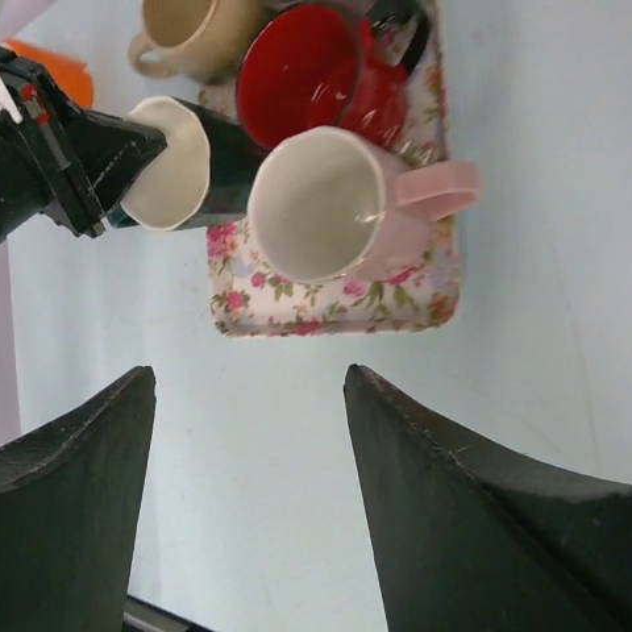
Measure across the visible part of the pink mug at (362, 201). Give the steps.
Real span ≈ 6.6 cm
Endpoints: (343, 275), (376, 147)
Span in pixels = √((376 - 343)² + (275 - 147)²) = 132 px
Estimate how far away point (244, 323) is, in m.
0.450
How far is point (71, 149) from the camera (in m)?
0.286
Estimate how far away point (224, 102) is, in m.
0.451
